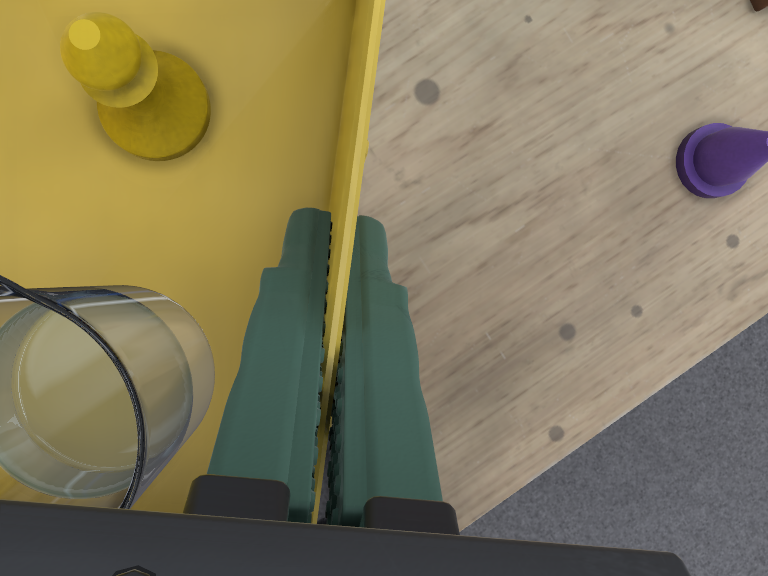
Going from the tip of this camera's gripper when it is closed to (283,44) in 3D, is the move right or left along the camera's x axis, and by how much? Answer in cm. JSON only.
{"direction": "left", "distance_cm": 2.5}

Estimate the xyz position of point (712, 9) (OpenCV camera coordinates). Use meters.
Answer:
(0.200, -0.170, 0.354)

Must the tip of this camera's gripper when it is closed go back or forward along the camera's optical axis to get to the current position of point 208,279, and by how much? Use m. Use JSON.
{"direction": "forward", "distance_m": 0.058}

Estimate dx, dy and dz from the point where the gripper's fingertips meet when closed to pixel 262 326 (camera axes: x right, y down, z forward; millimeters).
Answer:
(-8, 21, -59)

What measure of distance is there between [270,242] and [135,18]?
3.87 inches

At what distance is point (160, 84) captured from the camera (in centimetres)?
20.0

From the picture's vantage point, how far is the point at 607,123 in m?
0.348

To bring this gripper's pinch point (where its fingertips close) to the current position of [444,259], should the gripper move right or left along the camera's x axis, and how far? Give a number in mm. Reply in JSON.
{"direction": "right", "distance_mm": 49}

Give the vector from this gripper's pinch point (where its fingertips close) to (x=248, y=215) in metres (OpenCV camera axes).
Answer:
(-0.039, -0.014, 0.059)

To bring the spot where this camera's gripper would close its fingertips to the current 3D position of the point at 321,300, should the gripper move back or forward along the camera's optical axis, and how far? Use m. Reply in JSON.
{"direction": "back", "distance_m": 0.046}

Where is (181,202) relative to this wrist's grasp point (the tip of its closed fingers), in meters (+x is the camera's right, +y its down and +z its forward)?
(-0.064, -0.019, 0.057)

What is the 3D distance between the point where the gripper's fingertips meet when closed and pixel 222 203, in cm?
7.8

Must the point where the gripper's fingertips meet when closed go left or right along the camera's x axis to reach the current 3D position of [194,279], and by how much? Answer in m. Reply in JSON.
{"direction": "left", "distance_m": 0.059}

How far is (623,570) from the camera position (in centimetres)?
6.4

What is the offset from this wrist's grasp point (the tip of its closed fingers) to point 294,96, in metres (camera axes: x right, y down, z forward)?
(-0.021, -0.061, 0.060)

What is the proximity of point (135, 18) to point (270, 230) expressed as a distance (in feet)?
0.309

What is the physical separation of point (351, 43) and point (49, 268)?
0.465 ft

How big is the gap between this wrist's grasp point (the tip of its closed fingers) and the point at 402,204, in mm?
174

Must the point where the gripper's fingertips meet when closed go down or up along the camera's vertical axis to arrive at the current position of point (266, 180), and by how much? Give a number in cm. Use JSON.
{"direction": "up", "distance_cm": 2.8}

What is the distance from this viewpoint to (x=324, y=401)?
11.0cm
